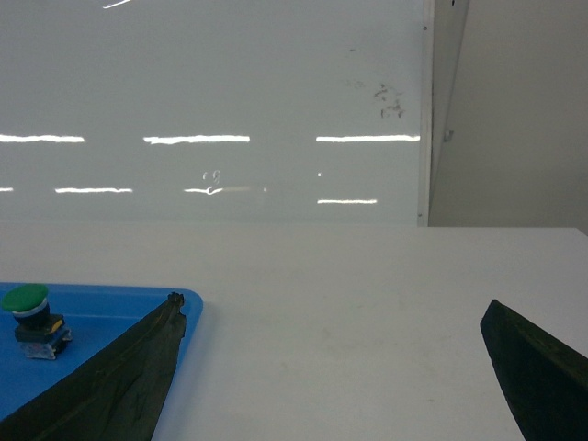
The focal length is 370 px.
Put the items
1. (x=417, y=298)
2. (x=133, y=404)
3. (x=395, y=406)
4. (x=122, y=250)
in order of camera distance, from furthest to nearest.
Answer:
(x=122, y=250) → (x=417, y=298) → (x=395, y=406) → (x=133, y=404)

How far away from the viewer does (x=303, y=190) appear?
2.101 ft

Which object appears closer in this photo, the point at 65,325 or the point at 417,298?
the point at 65,325

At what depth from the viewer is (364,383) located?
1.198 feet

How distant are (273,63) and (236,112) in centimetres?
10.1

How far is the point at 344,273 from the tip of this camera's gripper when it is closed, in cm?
42.3

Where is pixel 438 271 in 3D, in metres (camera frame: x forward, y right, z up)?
(0.521, 0.193, -0.060)

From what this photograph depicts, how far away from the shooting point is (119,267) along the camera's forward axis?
1.733 feet

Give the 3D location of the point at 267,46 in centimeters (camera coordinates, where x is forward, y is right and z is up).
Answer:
(60.8, -5.5, 30.1)

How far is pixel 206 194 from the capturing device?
0.644m

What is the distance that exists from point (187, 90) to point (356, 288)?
0.427 metres

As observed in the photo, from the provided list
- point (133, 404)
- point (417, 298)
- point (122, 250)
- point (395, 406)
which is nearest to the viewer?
point (133, 404)

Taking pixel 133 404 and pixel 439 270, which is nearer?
pixel 133 404

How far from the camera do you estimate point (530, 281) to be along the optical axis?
502mm

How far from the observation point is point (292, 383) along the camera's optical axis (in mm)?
364

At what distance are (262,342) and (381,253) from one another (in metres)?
0.241

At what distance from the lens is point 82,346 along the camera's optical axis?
39.0 centimetres

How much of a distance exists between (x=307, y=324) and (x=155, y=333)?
14.28 inches

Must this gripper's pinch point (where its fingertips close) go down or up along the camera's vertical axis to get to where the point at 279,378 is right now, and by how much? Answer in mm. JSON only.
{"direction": "down", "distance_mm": 126}

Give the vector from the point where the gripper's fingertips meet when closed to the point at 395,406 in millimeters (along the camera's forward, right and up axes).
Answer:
(243, 79, -142)

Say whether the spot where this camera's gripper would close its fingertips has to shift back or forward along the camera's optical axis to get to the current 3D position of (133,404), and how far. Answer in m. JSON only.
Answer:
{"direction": "back", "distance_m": 0.025}

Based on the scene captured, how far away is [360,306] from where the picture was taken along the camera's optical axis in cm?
46.0

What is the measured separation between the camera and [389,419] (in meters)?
0.333

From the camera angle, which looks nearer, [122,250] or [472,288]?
[472,288]

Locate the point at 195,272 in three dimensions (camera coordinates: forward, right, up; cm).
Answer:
(51.8, -14.8, -6.1)

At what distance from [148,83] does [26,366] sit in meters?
0.456

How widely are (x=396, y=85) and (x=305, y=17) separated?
18.6 centimetres
